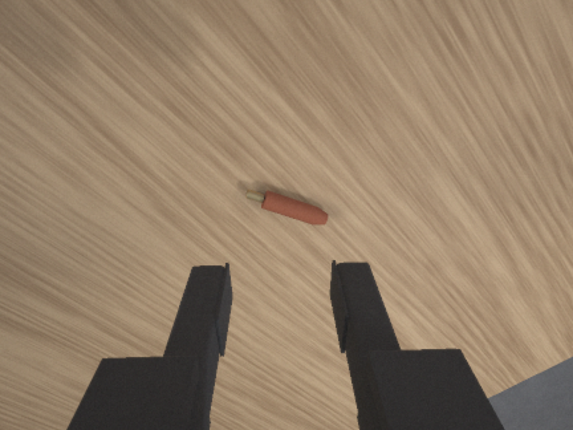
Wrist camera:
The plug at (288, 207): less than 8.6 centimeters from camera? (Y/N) N
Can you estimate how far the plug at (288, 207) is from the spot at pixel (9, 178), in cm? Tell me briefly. The distance is about 15.6 centimeters.
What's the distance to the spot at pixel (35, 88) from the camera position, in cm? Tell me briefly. I'd estimate 17.2 centimeters.
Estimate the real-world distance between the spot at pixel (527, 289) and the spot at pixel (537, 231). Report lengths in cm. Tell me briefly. That's roughly 5.3 centimeters.
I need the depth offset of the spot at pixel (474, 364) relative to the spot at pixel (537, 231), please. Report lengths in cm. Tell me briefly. It's 6.5 centimeters deeper.
